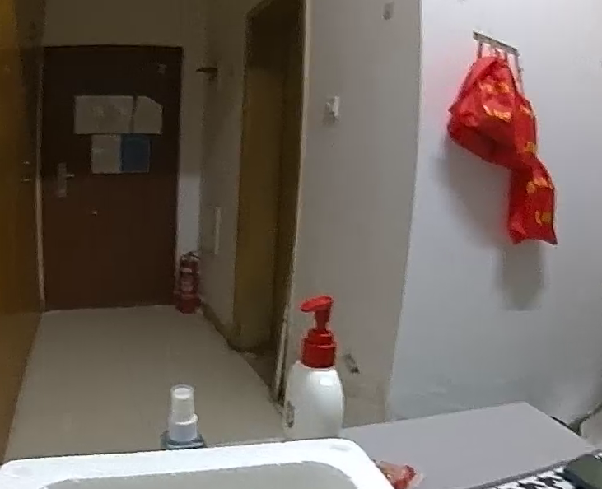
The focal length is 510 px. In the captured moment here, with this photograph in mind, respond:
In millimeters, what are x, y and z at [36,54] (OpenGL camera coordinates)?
(-1679, 1418, -2983)

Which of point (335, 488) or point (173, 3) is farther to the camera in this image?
point (173, 3)

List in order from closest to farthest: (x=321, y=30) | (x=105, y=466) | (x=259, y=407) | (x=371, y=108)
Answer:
1. (x=105, y=466)
2. (x=371, y=108)
3. (x=321, y=30)
4. (x=259, y=407)

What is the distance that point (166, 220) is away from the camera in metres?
3.815

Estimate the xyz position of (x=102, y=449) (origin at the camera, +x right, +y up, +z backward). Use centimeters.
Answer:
(-76.9, -78.1, -174.2)

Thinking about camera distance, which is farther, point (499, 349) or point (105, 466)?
point (499, 349)

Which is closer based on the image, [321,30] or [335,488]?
[335,488]

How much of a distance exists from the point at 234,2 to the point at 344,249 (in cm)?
211.4

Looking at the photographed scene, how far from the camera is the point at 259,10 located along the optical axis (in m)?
2.605

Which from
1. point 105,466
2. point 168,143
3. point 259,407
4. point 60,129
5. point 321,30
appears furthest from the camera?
point 168,143

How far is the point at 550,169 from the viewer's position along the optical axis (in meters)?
1.695

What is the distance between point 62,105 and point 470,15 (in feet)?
9.733

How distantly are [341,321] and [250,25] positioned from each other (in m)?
1.854

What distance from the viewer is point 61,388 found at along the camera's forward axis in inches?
87.95

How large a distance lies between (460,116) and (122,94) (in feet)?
9.439

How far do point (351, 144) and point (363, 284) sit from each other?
0.506m

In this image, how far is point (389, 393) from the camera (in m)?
1.546

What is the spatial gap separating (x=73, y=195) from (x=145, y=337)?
1.280 meters

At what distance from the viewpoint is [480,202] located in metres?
1.575

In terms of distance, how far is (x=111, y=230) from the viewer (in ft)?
11.968

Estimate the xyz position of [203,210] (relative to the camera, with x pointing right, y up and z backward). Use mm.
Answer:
(-705, 264, -3727)

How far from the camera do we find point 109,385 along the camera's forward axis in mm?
2326

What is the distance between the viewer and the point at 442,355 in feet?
5.265
